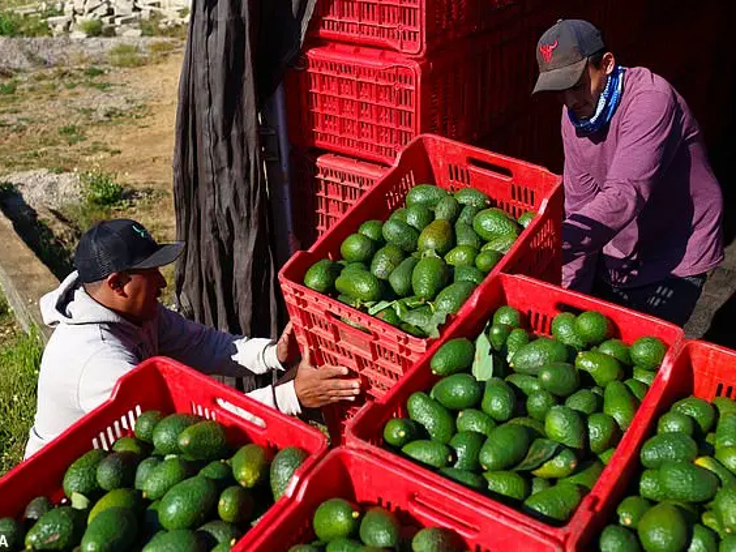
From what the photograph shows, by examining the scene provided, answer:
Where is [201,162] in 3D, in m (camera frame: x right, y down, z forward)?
(-0.82, -0.56, 4.20)

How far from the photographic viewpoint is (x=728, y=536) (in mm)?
2094

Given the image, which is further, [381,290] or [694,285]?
[694,285]

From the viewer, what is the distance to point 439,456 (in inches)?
90.6

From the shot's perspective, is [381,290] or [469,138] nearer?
[381,290]

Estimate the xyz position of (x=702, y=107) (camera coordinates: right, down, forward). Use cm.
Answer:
(297, -149, 754)

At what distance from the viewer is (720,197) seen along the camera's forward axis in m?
3.83

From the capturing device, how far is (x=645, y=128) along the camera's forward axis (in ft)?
11.2

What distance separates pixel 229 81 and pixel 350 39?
60cm

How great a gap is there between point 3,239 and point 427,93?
15.5 ft

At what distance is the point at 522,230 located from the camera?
3250mm

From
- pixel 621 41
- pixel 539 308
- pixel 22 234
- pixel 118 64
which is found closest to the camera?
pixel 539 308

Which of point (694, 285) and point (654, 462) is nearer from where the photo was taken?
point (654, 462)

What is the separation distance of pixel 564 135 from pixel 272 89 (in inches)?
55.3

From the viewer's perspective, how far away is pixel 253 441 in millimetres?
2586

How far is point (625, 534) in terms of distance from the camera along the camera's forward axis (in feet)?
6.72

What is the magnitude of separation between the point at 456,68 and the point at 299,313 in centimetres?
161

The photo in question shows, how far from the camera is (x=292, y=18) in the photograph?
3980 millimetres

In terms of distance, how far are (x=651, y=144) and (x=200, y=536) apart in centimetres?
232

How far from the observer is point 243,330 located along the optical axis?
4598mm

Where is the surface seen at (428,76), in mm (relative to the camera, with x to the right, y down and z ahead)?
(273, -898, 3820)

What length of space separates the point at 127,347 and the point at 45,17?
1722cm

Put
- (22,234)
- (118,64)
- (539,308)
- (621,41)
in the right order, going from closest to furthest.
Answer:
(539,308) → (621,41) → (22,234) → (118,64)
